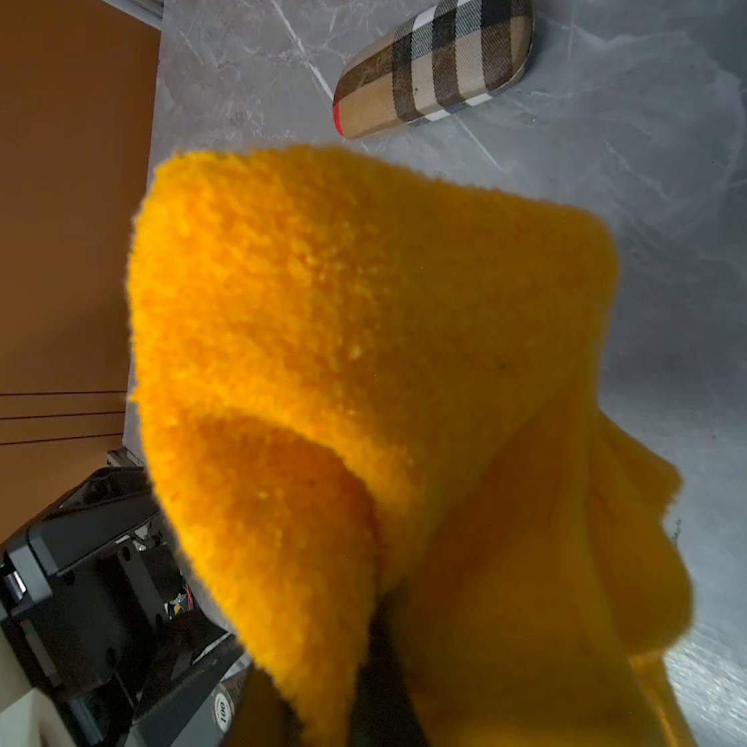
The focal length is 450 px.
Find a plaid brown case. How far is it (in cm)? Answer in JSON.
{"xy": [450, 58], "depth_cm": 28.3}
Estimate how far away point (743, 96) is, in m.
0.208
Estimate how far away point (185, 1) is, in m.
0.670
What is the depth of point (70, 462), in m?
0.766
